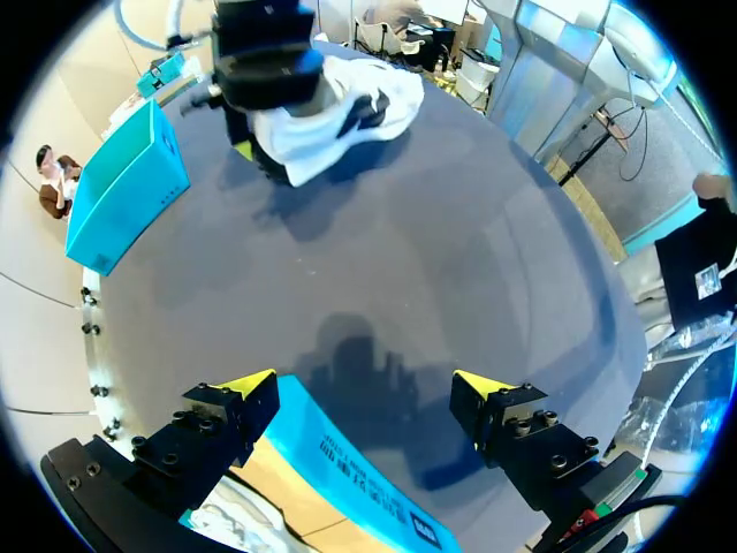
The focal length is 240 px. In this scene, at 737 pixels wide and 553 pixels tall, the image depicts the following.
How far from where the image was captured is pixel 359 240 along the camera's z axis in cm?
33.7

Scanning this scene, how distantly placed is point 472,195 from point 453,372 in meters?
0.285

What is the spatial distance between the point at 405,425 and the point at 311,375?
0.137 metres

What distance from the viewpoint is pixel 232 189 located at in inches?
14.20

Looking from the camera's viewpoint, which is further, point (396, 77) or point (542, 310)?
point (542, 310)

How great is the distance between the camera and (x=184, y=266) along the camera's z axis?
31.8 centimetres

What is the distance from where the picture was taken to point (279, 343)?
0.961 ft

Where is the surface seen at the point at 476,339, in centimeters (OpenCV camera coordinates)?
(14.9, 7.8, 30.2)

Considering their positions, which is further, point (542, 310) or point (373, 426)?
point (542, 310)

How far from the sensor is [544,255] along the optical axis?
1.126 feet

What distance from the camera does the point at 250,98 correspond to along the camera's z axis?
103mm

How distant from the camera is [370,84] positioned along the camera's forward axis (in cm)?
22.5

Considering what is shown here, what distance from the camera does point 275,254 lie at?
32.8 cm

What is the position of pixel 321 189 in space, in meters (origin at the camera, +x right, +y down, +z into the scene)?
(-0.071, -0.145, 0.360)

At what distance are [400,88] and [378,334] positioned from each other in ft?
1.098

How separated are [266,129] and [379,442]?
0.388m

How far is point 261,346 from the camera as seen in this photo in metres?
0.291

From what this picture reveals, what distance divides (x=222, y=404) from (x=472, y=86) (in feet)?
7.611

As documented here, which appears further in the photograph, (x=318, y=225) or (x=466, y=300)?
(x=318, y=225)

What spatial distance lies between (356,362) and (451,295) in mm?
155

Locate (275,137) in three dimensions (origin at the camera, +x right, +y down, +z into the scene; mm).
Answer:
(-96, -153, 212)
